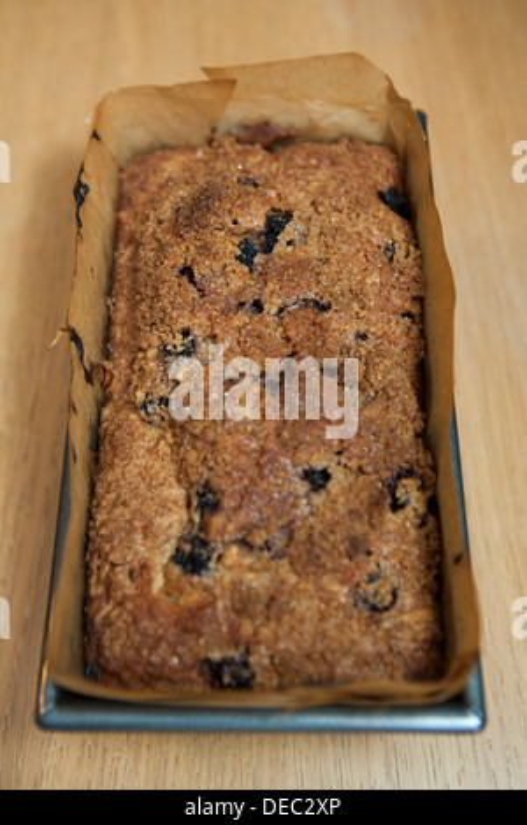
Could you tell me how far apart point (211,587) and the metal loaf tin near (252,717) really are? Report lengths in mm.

About 41 mm.

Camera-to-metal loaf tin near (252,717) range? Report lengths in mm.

About 333 mm.

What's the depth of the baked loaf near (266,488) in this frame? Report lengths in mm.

About 362 mm.

